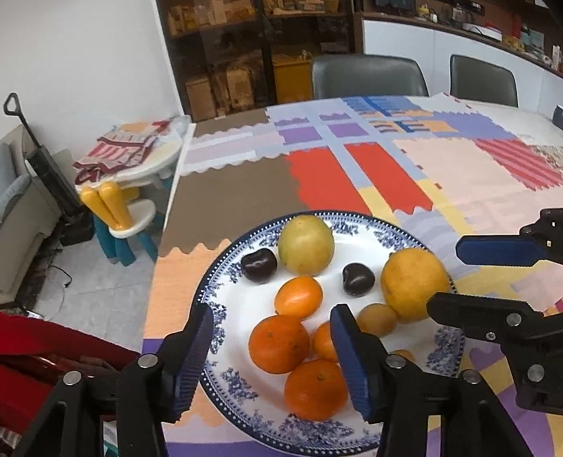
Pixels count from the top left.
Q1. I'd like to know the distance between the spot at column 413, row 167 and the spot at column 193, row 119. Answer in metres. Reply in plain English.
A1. My estimate is 1.17 m.

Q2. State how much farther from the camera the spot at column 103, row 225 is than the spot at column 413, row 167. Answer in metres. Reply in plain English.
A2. My estimate is 0.79 m.

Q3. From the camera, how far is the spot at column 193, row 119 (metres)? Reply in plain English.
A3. Approximately 1.23 m.

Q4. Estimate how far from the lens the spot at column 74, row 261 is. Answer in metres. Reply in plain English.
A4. Looks like 1.36 m.

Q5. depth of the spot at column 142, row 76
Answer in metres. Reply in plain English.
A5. It's 1.21 m away.

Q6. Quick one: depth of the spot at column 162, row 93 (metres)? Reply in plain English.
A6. Somewhere near 1.32 m.

